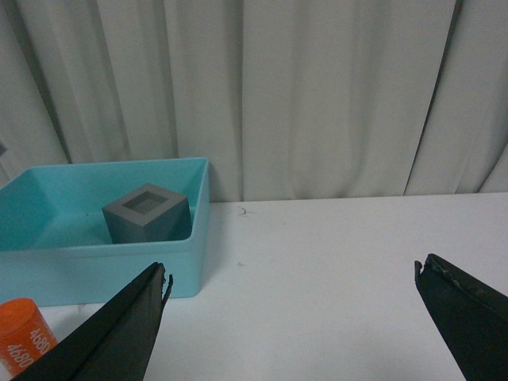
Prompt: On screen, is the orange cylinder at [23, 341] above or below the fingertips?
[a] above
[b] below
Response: [b] below

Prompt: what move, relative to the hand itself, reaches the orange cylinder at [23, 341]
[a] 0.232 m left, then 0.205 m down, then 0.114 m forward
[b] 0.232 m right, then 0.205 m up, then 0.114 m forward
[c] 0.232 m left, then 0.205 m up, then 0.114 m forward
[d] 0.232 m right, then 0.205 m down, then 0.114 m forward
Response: [a] 0.232 m left, then 0.205 m down, then 0.114 m forward

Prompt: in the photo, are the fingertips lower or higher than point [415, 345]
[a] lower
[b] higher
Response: [b] higher

